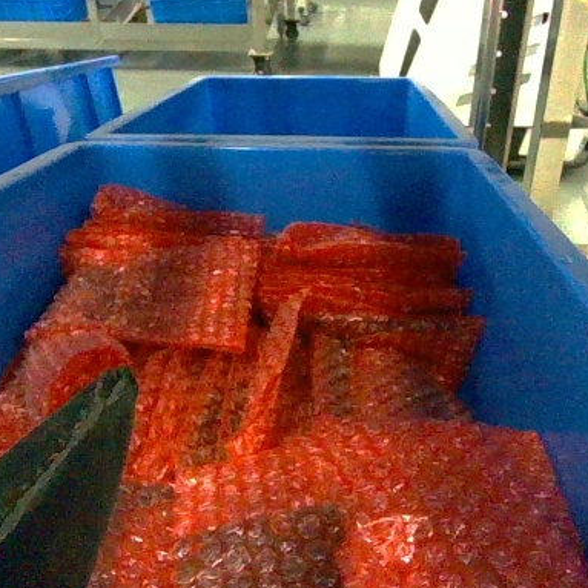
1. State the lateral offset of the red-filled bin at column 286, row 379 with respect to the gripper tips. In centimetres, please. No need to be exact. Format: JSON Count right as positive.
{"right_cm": -3}
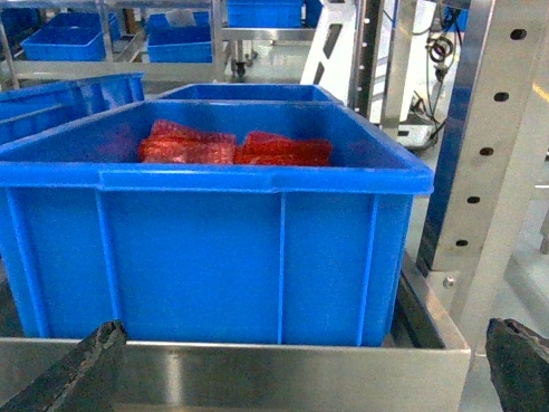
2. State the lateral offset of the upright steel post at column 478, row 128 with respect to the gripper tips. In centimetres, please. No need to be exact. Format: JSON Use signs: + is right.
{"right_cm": 18}
